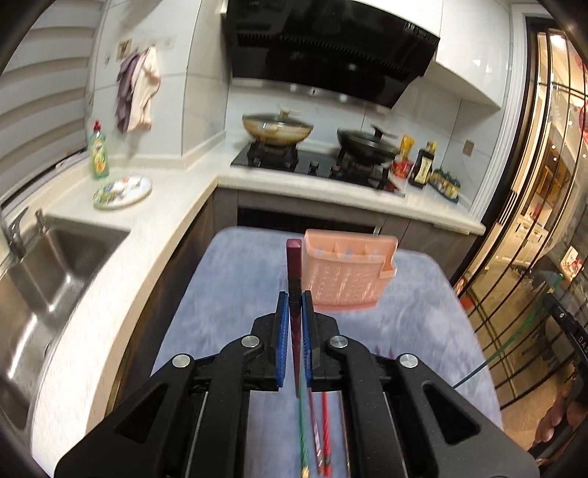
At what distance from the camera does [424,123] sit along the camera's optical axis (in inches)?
44.74

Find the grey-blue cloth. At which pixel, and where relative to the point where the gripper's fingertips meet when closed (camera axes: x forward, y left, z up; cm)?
(235, 294), offset (30.6, 11.9, -7.7)

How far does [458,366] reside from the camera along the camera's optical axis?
1.088ft

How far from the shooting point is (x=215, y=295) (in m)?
0.42

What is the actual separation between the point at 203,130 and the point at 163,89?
31.1 cm

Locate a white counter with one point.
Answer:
[176,205]

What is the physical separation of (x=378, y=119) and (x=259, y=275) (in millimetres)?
1174

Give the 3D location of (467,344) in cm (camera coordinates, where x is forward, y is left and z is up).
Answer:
(38.0, -41.3, -25.3)

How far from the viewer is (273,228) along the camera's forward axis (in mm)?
890

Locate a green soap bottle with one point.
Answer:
(99, 152)

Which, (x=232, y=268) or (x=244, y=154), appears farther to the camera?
(x=244, y=154)

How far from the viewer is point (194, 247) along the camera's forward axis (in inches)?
25.34

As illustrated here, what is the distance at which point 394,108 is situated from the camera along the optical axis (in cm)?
109.7

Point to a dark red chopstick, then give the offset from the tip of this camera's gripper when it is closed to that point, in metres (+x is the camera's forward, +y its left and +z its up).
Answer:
[294, 265], offset (-0.022, 0.000, 0.022)

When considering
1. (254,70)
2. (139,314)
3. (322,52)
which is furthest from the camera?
(254,70)

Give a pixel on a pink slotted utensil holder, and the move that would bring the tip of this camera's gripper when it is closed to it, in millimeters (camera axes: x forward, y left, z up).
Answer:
(349, 272), offset (249, -95, -23)

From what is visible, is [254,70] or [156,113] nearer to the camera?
[156,113]

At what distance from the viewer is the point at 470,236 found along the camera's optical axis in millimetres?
938

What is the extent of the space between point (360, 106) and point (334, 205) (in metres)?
0.73

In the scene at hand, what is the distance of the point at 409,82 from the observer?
2.685ft

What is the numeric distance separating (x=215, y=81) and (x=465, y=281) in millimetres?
1697

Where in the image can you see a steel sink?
(44,279)

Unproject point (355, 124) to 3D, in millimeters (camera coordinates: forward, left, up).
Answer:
(1169, -352, 666)
